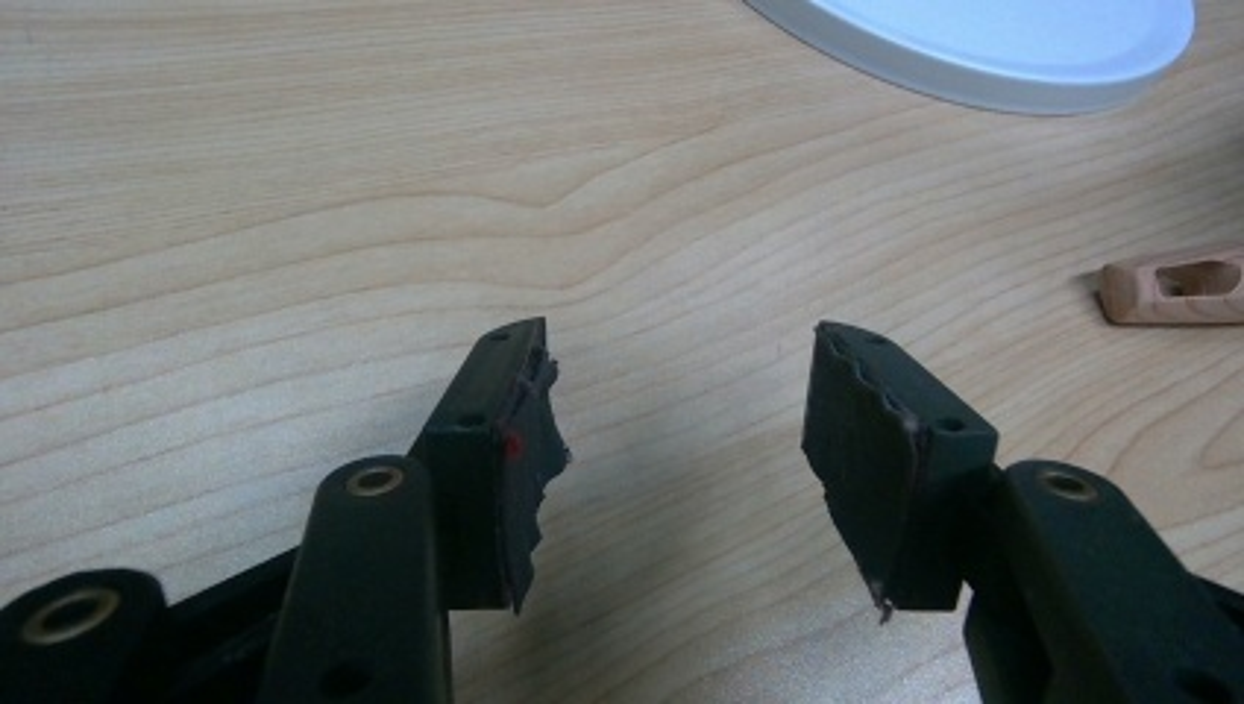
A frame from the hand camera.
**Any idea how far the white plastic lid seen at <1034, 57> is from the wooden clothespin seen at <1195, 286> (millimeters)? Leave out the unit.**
93

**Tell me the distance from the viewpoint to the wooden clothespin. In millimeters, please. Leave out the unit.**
159

